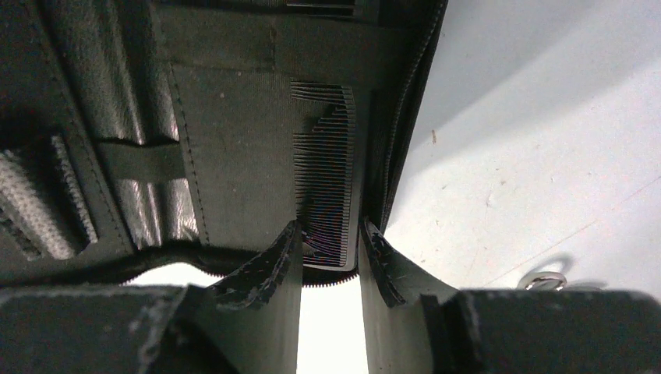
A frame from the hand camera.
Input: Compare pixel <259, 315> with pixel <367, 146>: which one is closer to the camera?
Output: Pixel <259, 315>
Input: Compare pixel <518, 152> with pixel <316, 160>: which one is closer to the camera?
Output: Pixel <316, 160>
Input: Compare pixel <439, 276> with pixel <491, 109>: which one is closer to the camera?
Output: Pixel <491, 109>
